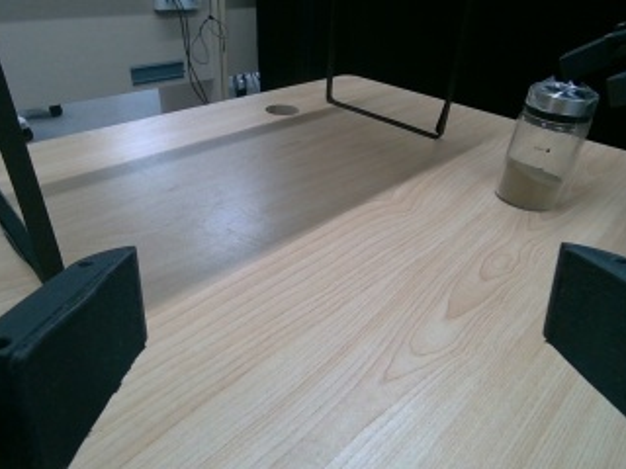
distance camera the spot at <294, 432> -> Roughly 9.0 inches.
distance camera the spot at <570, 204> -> Roughly 19.0 inches.
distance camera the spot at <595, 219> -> Roughly 18.0 inches.
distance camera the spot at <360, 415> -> Roughly 9.5 inches.
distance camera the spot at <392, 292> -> Roughly 13.3 inches.
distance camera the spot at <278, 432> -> Roughly 8.9 inches.
